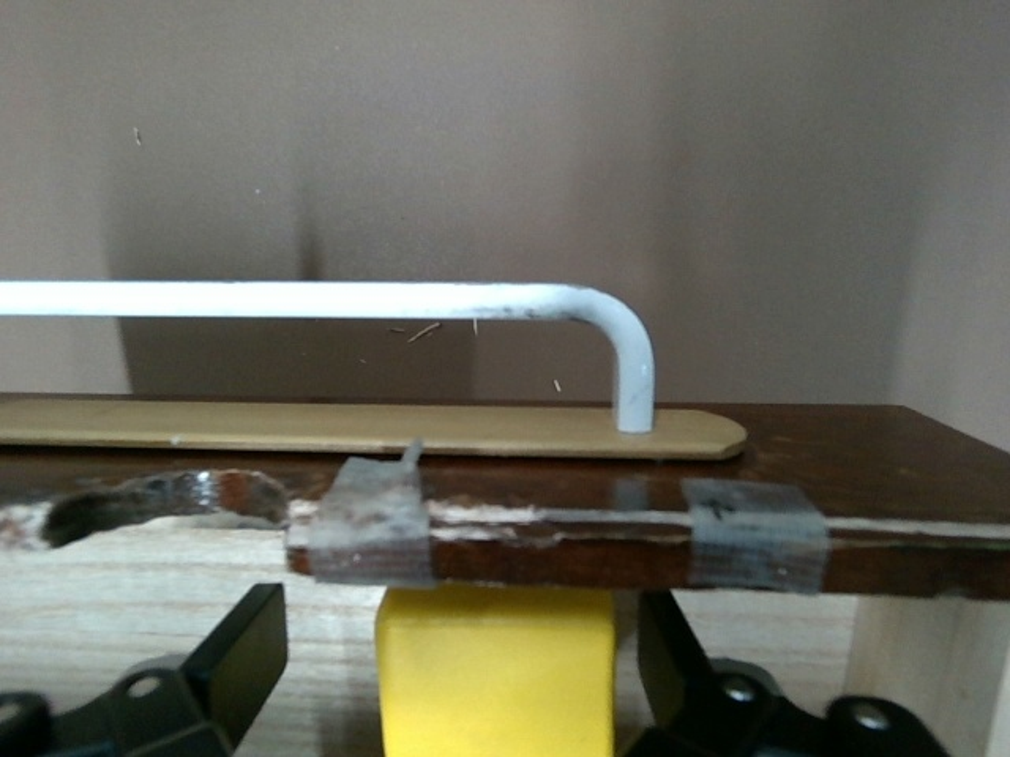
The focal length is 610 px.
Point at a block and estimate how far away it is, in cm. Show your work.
Position in the image: (493, 671)
Opposite edges: (379, 671), (613, 671)
Size in pixels = 613 − 379 = 234 px
Actual size ≈ 5.1 cm
Depth = focal length × actual size / size in pixels = 610 × 5.1 / 234 = 13.3 cm
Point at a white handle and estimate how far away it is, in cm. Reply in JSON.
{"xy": [22, 298], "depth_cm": 12.7}
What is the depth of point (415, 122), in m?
0.259
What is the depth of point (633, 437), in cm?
12.1
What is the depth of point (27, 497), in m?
0.104
